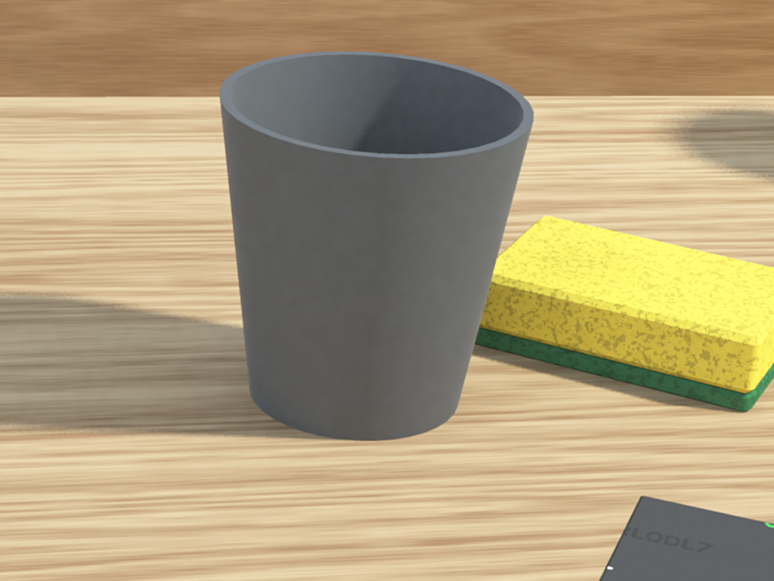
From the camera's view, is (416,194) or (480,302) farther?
(480,302)

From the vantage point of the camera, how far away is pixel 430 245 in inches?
26.77

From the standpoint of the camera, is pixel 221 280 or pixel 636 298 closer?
pixel 636 298

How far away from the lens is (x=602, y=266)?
781 millimetres

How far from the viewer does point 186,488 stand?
2.220 feet

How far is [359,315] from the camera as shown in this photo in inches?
27.08

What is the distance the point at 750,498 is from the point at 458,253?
110mm

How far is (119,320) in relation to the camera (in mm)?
775

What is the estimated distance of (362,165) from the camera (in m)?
0.663

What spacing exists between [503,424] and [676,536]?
14.8cm

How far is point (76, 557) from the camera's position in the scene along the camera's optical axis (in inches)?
25.10

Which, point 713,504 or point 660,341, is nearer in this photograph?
point 713,504

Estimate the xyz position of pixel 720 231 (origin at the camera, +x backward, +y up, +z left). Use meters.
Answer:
(-0.885, 0.021, -0.121)

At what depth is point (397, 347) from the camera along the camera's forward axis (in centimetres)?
69.6

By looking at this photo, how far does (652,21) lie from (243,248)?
635 mm

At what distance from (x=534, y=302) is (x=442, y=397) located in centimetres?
6.2

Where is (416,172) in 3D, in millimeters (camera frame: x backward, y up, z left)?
(-665, 32, -8)
